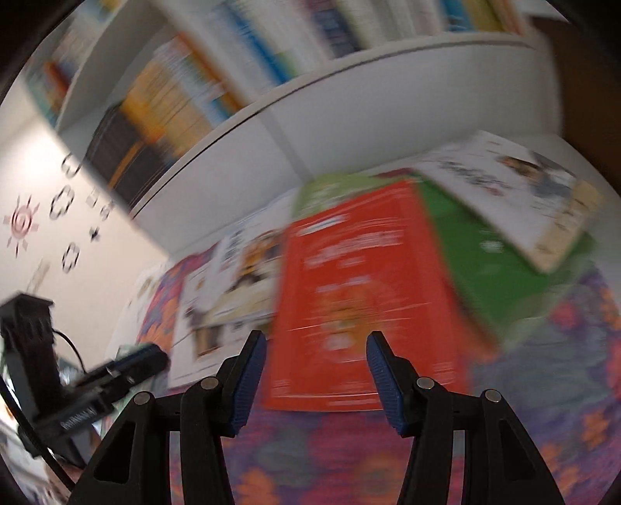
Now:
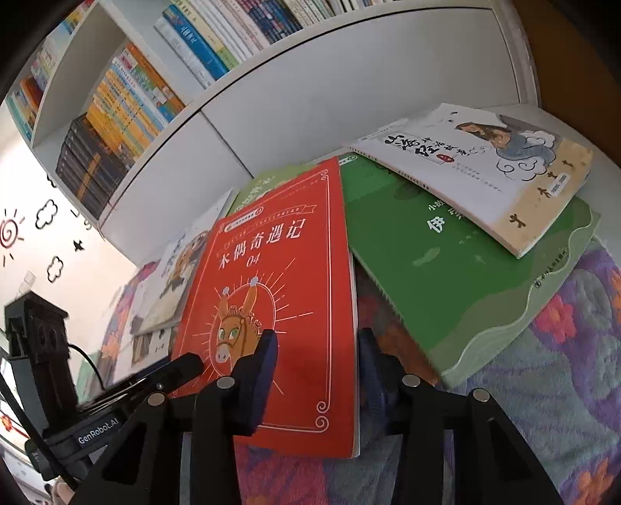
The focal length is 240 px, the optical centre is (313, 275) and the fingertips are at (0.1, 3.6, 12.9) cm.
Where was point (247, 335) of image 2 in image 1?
[361, 325]
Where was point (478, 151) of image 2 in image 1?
[516, 187]
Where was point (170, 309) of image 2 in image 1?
[254, 303]
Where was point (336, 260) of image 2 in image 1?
[430, 269]
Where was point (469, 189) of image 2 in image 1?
[511, 221]
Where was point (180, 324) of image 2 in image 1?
[269, 318]
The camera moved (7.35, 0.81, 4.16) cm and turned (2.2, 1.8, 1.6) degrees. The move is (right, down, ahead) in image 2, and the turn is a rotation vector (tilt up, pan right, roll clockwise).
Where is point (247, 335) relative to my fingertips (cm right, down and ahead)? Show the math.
Same point in image 1: (361, 325)
Lens distortion: small
With the camera's turn undone = (361, 325) rotated by (-2.2, -1.8, -1.6) degrees = (355, 333)
Shift in x = 355 - 247 = 108 px
Pixels from centre = 355 - 313 = 42 px
Depth = (focal length * move right - pixels from centre * move ahead) / shift = (240 * 7.35 - 42 * 4.16) / 108 = (1764 - 174.72) / 108 = 1589.28 / 108 = 14.7 cm
Right of the camera: about -4.2 cm
Down from the camera: about 3.8 cm
Offset = (right, down, depth) - fingertips = (-4.2, 3.8, 14.7) - (0.1, 3.6, 12.9) = (-4.3, 0.2, 1.8) cm
If I closed now, would that point be between the fingertips? no
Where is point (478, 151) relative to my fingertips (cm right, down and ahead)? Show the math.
Same point in image 1: (516, 187)
Lens distortion: too large to triangulate
Estimated depth: about 14.2 cm
Right of the camera: about 13.5 cm
Down from the camera: about -10.2 cm
Offset = (right, down, depth) - fingertips = (13.5, -10.2, 14.2) - (0.1, 3.6, 12.9) = (13.4, -13.8, 1.3) cm
If I closed now, would that point be between the fingertips? no
